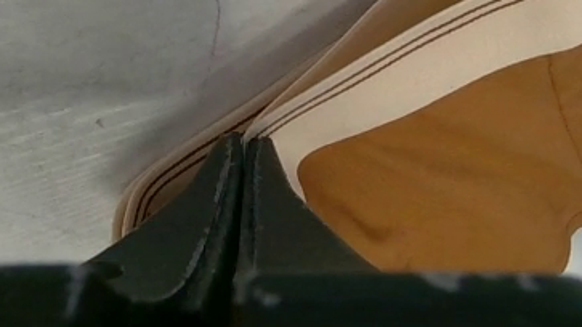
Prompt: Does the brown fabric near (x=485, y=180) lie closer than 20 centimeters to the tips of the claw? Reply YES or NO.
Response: YES

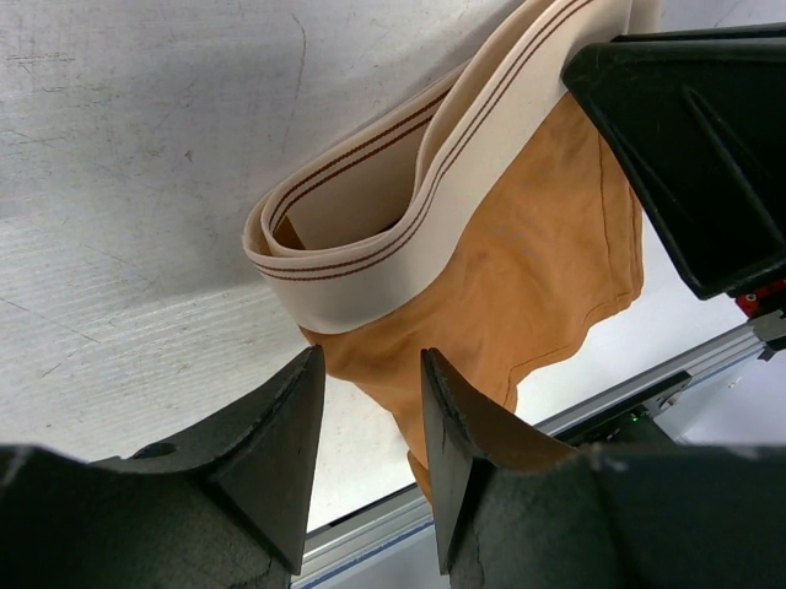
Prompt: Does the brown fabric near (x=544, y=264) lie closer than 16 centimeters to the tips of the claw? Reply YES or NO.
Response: YES

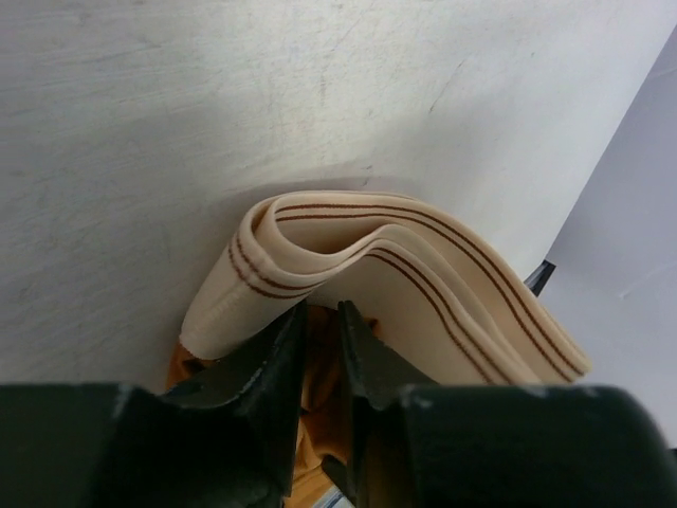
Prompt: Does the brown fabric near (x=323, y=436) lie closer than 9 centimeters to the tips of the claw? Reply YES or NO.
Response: YES

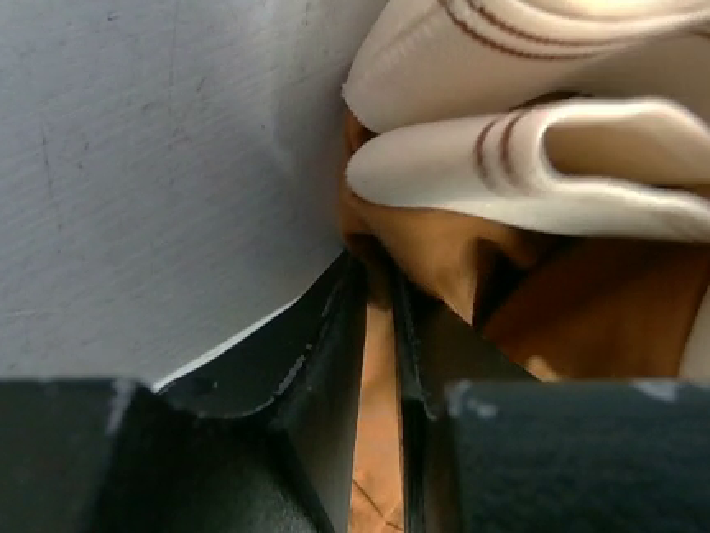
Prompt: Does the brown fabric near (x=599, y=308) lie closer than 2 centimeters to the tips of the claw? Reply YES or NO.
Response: NO

